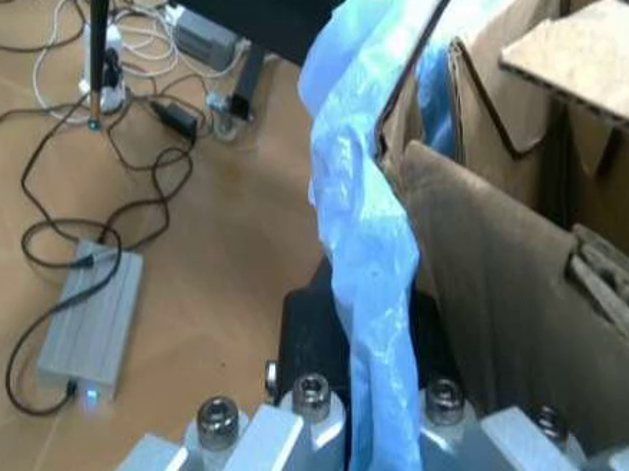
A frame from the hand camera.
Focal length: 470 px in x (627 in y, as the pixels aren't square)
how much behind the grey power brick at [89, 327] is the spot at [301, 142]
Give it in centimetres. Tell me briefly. Close to 65.0 cm.
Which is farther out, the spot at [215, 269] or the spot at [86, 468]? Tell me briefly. Farther: the spot at [215, 269]
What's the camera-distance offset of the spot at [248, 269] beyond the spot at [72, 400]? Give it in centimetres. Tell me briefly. About 32.4 cm further away.
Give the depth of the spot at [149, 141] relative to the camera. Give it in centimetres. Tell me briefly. 126.4 cm or so.
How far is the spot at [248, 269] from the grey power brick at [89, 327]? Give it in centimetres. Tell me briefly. Looks like 39.0 cm.
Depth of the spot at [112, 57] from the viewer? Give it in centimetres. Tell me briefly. Approximately 120.4 cm.
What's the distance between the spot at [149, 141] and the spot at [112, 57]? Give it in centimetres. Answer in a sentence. It's about 17.6 cm.
